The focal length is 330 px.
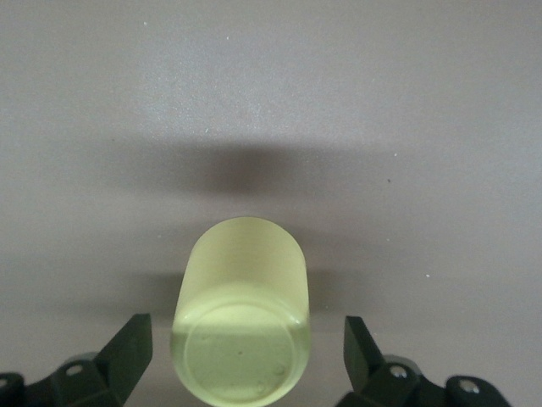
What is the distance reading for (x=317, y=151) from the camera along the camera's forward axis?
19.8cm

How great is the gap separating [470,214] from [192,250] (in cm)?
17.6

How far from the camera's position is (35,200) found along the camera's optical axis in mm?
195

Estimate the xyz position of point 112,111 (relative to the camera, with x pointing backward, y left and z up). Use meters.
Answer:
(-0.188, 0.093, 0.054)

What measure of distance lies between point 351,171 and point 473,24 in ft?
0.364

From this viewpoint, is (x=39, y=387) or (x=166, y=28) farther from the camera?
(x=166, y=28)

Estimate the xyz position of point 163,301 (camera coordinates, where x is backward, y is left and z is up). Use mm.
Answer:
(-210, 71, -62)

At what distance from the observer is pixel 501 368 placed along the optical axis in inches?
9.10

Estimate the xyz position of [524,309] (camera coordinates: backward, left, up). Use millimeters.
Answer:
(-224, -174, -73)

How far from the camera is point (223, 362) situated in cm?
13.0

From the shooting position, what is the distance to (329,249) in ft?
0.687

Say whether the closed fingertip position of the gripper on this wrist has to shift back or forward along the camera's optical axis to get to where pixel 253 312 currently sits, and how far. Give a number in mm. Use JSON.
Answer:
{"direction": "back", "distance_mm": 38}

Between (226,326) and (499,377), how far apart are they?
0.222 metres

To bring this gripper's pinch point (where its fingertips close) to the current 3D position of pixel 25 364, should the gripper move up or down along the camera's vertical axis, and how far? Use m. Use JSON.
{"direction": "down", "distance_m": 0.044}

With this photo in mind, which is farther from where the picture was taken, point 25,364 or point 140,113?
point 25,364

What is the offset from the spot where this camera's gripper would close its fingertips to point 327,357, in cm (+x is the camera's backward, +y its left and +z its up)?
(-5.9, -4.8, -4.4)

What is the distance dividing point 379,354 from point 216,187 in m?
0.127

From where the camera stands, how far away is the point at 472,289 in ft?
0.720

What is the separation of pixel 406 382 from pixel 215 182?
0.465 ft

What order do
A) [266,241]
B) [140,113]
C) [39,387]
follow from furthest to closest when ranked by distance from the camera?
[140,113]
[266,241]
[39,387]

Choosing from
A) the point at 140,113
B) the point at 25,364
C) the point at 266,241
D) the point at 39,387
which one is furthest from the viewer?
the point at 25,364

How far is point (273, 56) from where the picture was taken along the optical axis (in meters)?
0.188

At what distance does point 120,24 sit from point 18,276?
16.4cm

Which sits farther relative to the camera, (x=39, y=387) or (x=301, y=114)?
(x=301, y=114)

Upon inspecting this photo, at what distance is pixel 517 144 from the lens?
204 millimetres

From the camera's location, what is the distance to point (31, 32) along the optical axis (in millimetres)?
179

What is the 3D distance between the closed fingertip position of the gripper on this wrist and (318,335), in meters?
0.075
